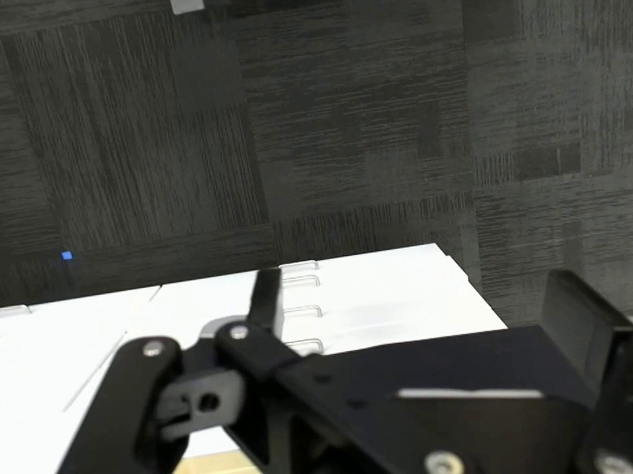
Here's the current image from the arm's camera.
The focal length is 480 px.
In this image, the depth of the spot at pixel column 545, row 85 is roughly 1356 millimetres.
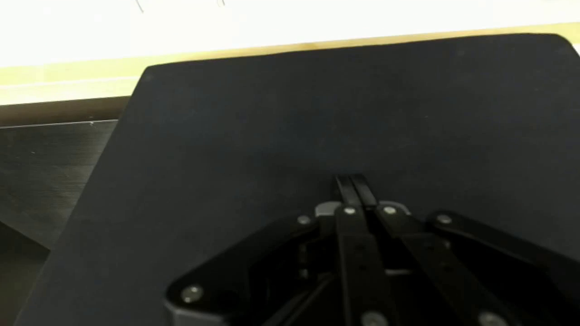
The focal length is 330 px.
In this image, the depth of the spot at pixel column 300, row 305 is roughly 85 millimetres.
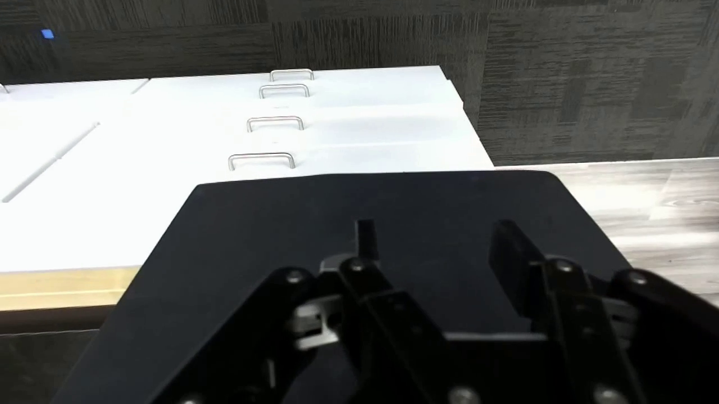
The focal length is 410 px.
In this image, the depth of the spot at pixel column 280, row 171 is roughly 680 millimetres.
